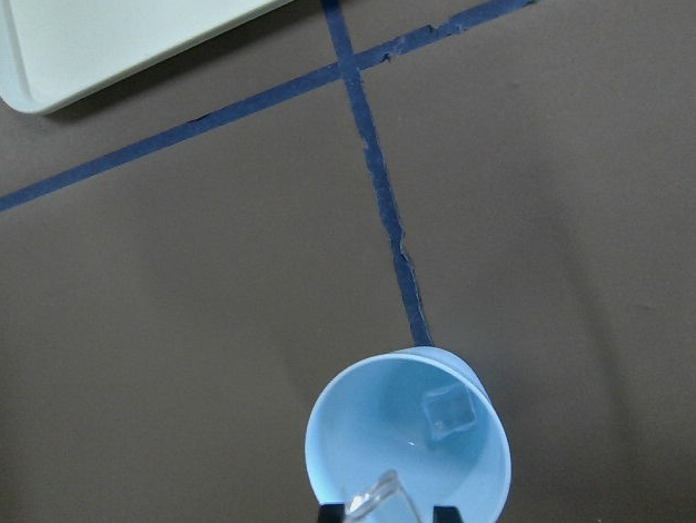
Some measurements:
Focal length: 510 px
Looking through the camera, point column 5, row 308 is about 35 cm away.
Along the camera's viewing axis, point column 598, row 277 is 25 cm out.
For point column 474, row 314 versus point column 209, row 337, the deeper object is point column 209, row 337.
Comparing point column 226, row 46 with point column 544, row 315, the nearer to the camera is point column 544, row 315.
In this image, the depth of point column 258, row 339 is roughly 30 cm.
